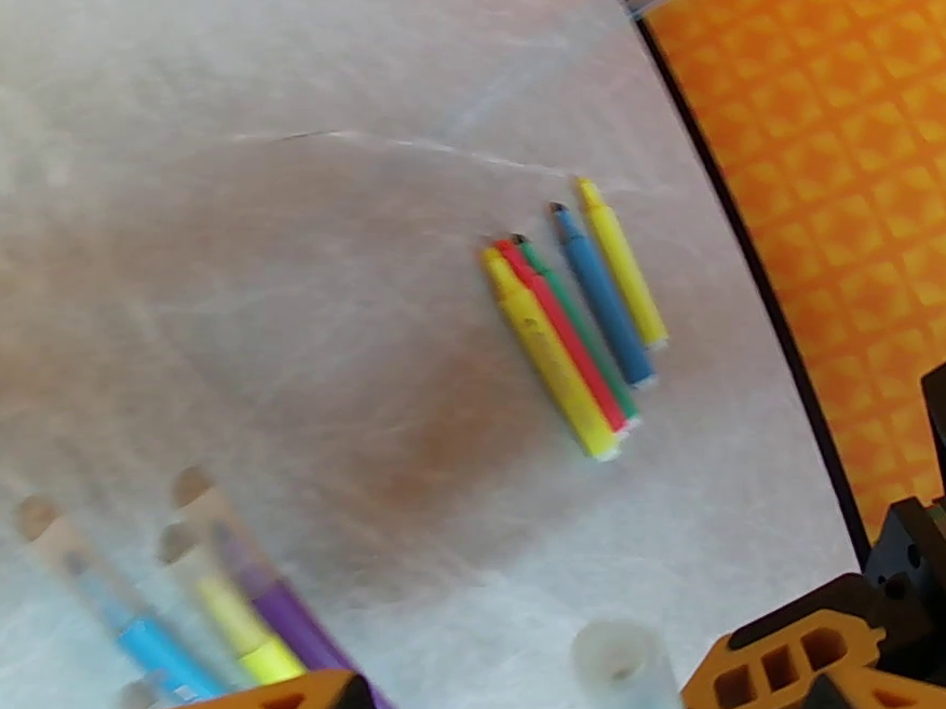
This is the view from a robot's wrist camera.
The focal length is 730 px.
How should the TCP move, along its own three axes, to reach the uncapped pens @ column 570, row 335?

right: 1.7 centimetres, down: 8.7 centimetres, forward: 27.3 centimetres

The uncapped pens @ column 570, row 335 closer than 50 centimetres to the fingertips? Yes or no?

yes

